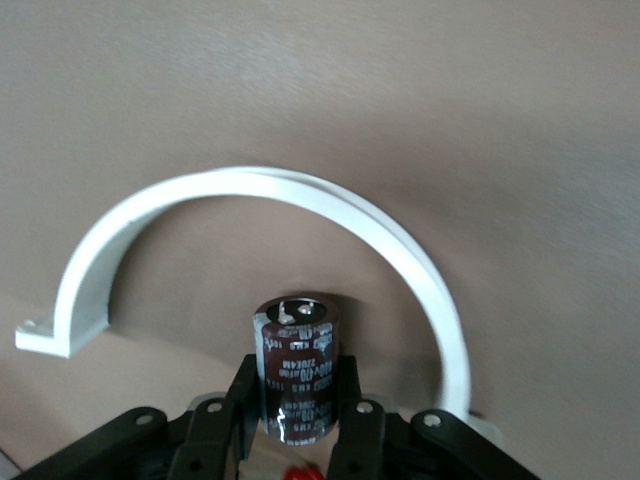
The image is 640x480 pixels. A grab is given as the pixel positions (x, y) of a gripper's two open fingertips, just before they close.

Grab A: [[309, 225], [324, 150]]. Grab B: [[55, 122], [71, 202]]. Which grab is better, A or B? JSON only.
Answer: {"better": "A", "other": "misses"}

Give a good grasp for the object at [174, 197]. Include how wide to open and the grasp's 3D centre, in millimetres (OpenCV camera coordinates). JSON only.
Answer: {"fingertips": [[240, 134], [240, 220]], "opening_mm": 31, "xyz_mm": [-30, -24, 142]}

